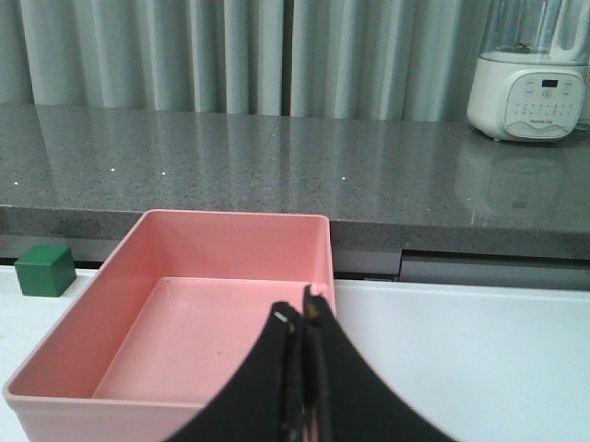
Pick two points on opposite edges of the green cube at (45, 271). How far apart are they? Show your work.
Actual span ~ 6.7 cm
Edges: (45, 245), (45, 296)
Apparent span = 296 - 245 = 51 px
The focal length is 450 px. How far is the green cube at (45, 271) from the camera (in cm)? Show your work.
Depth = focal length * actual span / apparent span = 450 * 6.7 / 51 = 59.1 cm
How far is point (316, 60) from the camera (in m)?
1.17
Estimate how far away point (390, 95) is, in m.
1.17
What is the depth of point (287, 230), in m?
0.60
